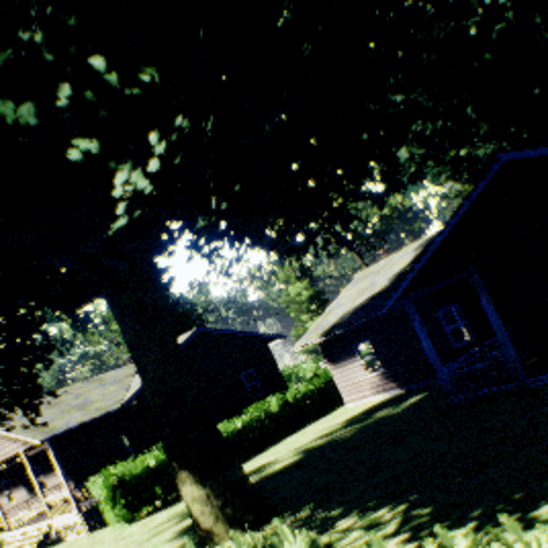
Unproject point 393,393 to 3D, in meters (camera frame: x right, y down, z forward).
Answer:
(5.18, 5.42, 28.60)

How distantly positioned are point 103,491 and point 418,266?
48.1ft

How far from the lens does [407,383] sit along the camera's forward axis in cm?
2778

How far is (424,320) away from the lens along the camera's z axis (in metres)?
26.4

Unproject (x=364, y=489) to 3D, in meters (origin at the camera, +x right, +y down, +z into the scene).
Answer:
(2.06, 5.01, 14.62)

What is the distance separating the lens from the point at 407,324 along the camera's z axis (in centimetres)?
2705

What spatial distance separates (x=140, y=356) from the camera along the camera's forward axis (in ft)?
52.4

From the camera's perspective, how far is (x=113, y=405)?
29215 mm

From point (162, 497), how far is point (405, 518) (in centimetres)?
1646

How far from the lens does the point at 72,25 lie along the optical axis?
434 inches

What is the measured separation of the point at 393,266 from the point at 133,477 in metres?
15.1

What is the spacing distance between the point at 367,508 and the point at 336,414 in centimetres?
1756

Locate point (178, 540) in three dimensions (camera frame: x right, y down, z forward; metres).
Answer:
(-2.71, 7.62, 17.58)

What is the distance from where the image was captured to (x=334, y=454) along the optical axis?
2046 cm

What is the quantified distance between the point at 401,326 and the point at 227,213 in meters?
15.6

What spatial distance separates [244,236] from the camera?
39.7 feet

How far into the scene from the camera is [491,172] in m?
16.9
